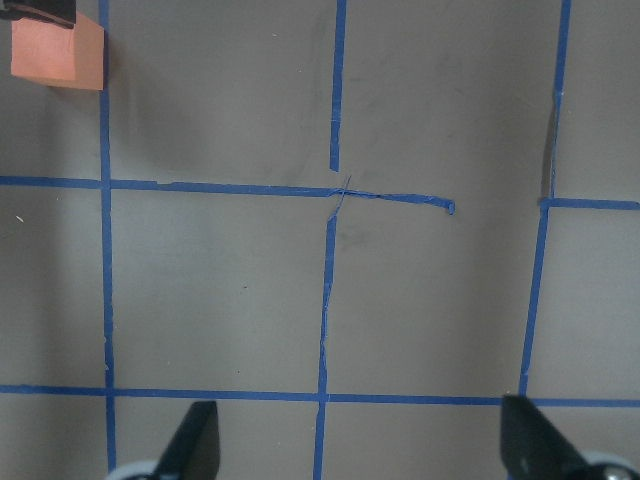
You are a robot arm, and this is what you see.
From the tips of the fingers, how far forward along the approach axis is the orange block at <54, 55> (centimetres)?
Answer:
About 28.1 cm
Which way should the end effector shift to line up with the orange block at <54, 55>, left or right?
Answer:
Left
Vertically, in the tool's frame, how far is it from the tool tip's line to the orange block at <54, 55> (centimetres)?
Answer:
20.0 cm up
